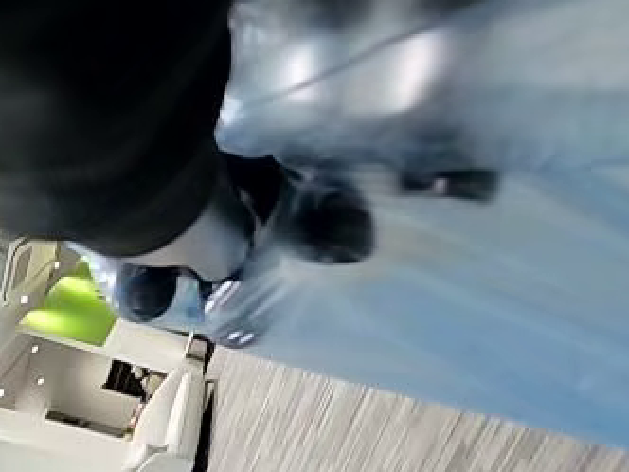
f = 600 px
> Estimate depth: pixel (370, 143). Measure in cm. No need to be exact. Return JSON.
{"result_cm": 11}
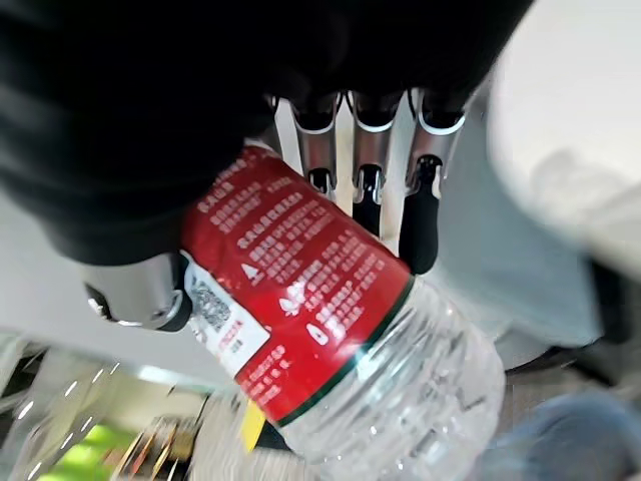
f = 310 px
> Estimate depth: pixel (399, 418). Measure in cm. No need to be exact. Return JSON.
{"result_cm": 8}
